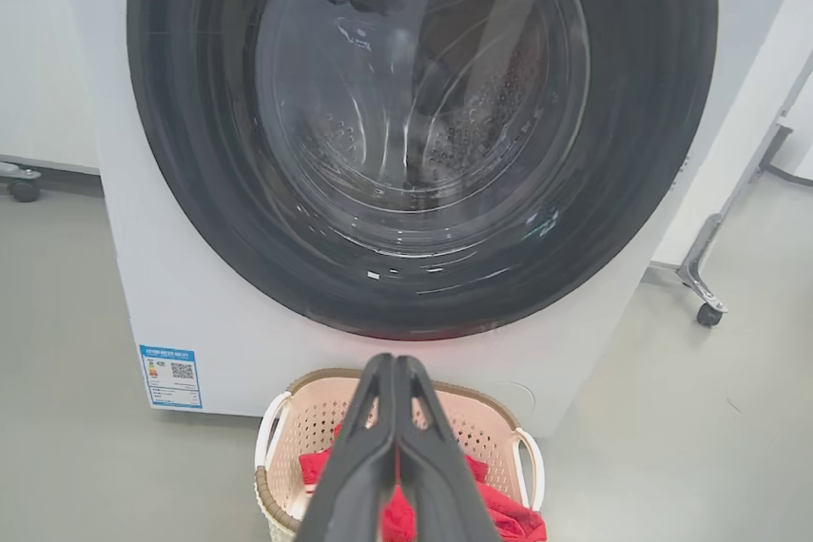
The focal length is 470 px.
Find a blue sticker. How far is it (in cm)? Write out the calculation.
Location: (170, 365)
Opposite edges: (147, 380), (197, 373)
Span in pixels = sqrt((197 - 147)**2 + (380 - 373)**2) = 50 px
True span ~ 6.5 cm
Depth = focal length * true span / span in pixels = 470 * 6.5 / 50 = 61.1 cm
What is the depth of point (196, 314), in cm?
51.5
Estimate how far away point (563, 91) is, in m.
0.41
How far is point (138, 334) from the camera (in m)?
0.53
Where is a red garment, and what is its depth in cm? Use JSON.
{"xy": [516, 522], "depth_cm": 39.7}
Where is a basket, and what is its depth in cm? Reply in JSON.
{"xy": [305, 413], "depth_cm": 52.8}
